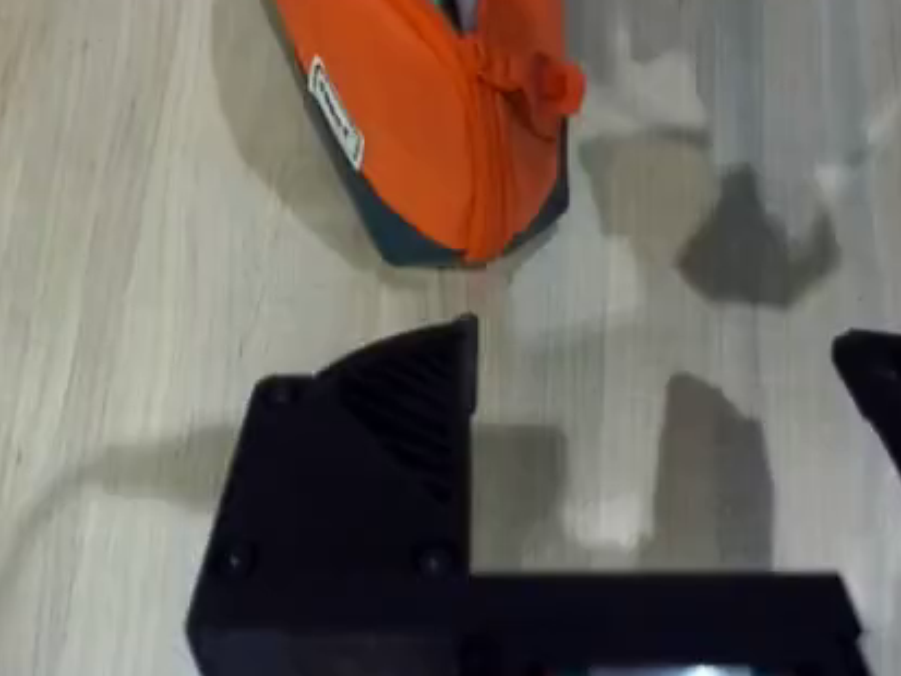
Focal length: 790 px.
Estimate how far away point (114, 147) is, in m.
0.310
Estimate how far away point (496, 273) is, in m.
0.320
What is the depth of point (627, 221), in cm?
33.4
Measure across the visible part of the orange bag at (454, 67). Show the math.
True span ~ 9.3 cm
Edges: (308, 90), (562, 51)
Span in pixels = sqrt((562 - 308)**2 + (90 - 51)**2) = 257 px
